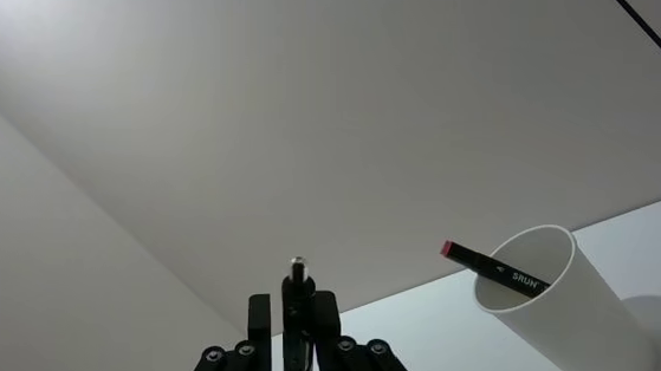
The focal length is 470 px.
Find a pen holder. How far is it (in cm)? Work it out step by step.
Location: (575, 323)
Endpoints: (541, 353), (600, 276)
Span in the image = sqrt((600 - 541)**2 + (353 - 276)**2) = 97 px
Physical span ~ 7.2 cm
Depth = focal length * physical span / span in the image = 470 * 7.2 / 97 = 34.9 cm
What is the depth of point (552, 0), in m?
0.396
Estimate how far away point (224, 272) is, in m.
0.981
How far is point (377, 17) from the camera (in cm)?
48.0
